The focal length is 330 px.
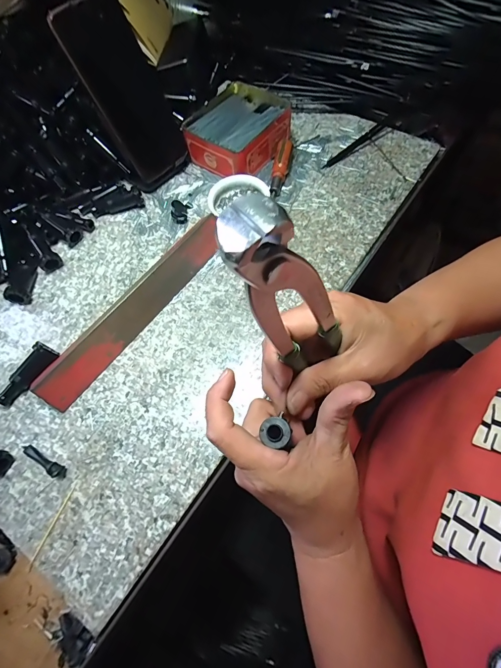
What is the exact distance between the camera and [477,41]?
1.402ft

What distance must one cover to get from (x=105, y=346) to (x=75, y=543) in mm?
171

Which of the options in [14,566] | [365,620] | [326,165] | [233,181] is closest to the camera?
[365,620]

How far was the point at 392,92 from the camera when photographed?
45.6cm

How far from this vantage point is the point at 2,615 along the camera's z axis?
0.275m

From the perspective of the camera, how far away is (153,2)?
54.7 cm

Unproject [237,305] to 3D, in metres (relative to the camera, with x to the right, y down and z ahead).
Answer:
(-0.014, -0.031, 0.360)

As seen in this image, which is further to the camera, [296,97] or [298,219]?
[296,97]

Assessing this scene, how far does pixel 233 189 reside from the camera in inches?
16.52

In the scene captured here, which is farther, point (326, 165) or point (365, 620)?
point (326, 165)

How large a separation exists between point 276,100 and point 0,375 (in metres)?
0.479

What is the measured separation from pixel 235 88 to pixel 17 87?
0.278m

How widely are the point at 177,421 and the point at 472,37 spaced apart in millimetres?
599

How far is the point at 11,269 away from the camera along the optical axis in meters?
0.376

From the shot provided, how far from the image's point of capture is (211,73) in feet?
1.766

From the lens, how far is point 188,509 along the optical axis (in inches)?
10.97

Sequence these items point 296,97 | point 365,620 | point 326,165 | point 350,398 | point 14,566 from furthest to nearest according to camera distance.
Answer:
1. point 296,97
2. point 326,165
3. point 14,566
4. point 365,620
5. point 350,398

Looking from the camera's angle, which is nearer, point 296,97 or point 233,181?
point 233,181

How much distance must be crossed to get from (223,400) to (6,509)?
24.3 cm

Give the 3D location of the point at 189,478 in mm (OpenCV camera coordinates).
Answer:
(-53, 126, 287)

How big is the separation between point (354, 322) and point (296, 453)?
87 millimetres

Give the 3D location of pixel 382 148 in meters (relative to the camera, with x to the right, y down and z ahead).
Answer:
(0.182, -0.257, 0.458)

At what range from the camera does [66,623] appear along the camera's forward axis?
26.6cm
